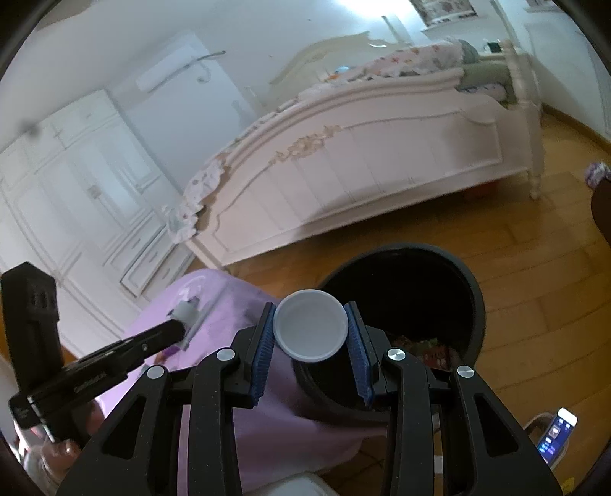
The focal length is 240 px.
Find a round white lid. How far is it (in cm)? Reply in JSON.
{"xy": [310, 330], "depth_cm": 11.1}
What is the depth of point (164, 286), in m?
2.119
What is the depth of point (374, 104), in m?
0.667
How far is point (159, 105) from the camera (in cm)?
202.3
